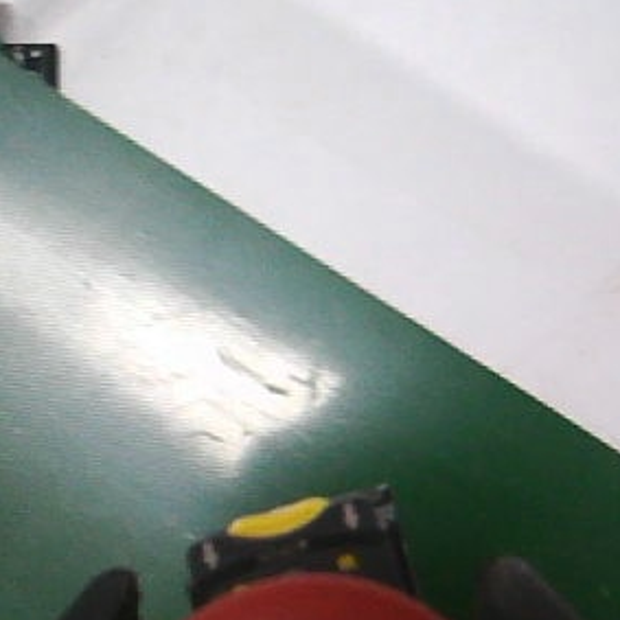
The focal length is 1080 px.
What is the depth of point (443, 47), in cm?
32.4
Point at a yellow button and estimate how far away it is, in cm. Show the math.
Position in the image: (279, 522)
Edges: (231, 535), (328, 506)
Span in the image = √((328 − 231)² + (535 − 506)²) = 101 px
Actual span ≈ 1.1 cm
Distance from the camera = focal length × actual span ÷ span in the image = 1080 × 1.1 ÷ 101 = 11.8 cm
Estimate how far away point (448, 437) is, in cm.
23.9
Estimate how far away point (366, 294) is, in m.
0.243
